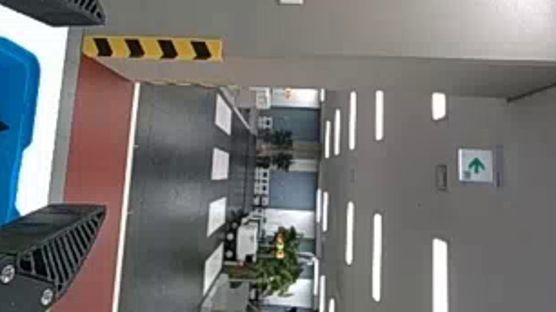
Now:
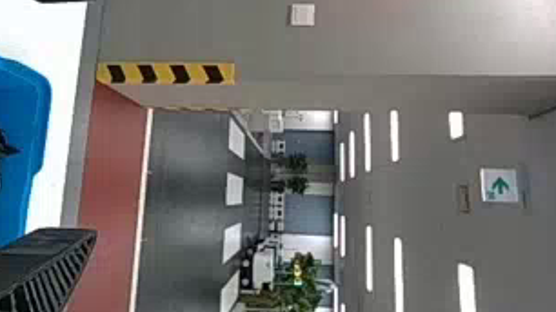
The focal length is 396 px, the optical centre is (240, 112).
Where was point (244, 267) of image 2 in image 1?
[228, 240]
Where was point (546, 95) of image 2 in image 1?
[524, 79]
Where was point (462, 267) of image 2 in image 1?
[437, 242]
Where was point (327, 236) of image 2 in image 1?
[310, 211]
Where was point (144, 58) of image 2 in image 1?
[132, 33]
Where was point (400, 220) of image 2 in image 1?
[381, 197]
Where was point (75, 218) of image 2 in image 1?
[61, 192]
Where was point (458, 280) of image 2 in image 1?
[433, 254]
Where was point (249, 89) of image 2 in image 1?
[237, 67]
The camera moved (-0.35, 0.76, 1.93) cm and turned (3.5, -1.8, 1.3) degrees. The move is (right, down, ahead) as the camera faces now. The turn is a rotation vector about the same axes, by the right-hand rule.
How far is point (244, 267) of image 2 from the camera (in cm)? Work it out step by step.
Match in image 1: (228, 240)
Lens distortion: small
Without the rotation = (228, 240) rotated by (-3.5, 1.8, -1.3) degrees = (244, 267)
Disparity in x = 244 - 244 = 0 px, too small to triangulate
Depth: about 845.6 cm
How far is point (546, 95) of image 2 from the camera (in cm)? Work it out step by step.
Match in image 1: (524, 79)
Lens distortion: small
Without the rotation = (524, 79) rotated by (-3.5, 1.8, -1.3) degrees = (542, 96)
Disparity in x = 542 - 546 = -4 px, too small to triangulate
Depth: about 216.6 cm
